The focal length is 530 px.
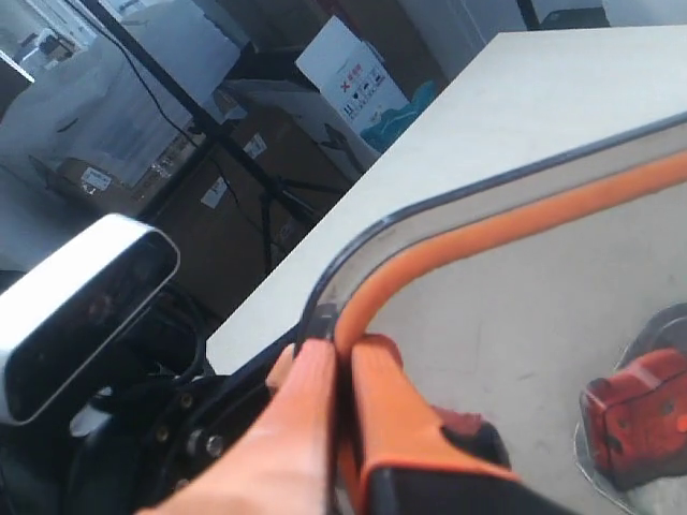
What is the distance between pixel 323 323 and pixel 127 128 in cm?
167.0

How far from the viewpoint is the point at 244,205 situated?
1761 mm

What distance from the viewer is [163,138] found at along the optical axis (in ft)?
5.464

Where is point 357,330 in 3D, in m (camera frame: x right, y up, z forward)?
(0.003, -0.020, 0.109)

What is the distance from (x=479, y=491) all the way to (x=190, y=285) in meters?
1.717

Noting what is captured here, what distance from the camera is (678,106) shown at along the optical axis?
0.561 meters

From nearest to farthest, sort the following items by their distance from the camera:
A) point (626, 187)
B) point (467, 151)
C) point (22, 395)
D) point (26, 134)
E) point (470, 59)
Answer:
1. point (626, 187)
2. point (22, 395)
3. point (467, 151)
4. point (26, 134)
5. point (470, 59)

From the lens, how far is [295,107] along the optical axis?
1.746 m

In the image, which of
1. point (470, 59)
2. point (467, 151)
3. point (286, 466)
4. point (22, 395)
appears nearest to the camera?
point (286, 466)

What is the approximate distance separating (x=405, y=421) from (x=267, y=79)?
1683 millimetres

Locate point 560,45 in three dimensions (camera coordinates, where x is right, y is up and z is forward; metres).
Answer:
(0.314, 0.273, 0.767)

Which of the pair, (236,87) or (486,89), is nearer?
(486,89)

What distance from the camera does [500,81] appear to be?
0.797m

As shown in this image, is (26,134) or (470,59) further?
(470,59)

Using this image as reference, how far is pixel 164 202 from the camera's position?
1677 millimetres

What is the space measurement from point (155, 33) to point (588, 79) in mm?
1586

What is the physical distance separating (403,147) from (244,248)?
1049mm

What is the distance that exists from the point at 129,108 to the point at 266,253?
1.975ft

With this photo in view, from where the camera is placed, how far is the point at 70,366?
170 mm

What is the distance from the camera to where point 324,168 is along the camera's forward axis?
1.924 meters

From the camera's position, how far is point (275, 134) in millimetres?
1810

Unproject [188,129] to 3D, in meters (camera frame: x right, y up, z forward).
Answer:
(-0.412, 0.283, 1.418)

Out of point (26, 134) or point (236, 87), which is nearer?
point (26, 134)
